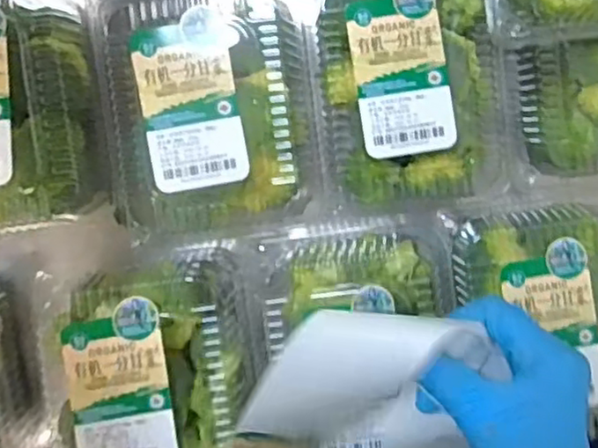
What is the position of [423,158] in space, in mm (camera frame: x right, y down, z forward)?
(88, -46, 443)

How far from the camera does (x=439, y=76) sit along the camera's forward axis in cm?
40.4

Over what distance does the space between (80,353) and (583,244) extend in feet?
1.092

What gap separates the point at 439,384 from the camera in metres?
0.339

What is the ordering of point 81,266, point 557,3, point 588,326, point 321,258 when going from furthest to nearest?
point 81,266, point 321,258, point 588,326, point 557,3

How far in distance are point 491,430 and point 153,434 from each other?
22.2 centimetres

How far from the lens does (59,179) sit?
0.446 metres

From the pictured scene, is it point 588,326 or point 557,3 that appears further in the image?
point 588,326

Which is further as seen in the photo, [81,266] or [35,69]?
[81,266]

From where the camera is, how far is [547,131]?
422 mm

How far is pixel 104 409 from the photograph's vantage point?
0.450 metres

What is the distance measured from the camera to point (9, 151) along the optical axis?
1.421 ft

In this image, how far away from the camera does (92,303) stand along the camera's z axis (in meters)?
0.497

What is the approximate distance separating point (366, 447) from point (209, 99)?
0.245m

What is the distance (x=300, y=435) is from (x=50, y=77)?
0.276m

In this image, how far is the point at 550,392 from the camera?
1.077 feet

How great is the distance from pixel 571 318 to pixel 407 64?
201 millimetres

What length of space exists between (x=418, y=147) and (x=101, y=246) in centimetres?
27.3

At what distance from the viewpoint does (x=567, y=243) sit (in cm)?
41.6

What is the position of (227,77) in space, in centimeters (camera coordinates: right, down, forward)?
(-4.3, -9.4, 41.3)

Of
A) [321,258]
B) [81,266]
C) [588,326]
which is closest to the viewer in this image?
[588,326]

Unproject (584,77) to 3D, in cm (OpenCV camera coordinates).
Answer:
(20.1, -10.3, 41.9)
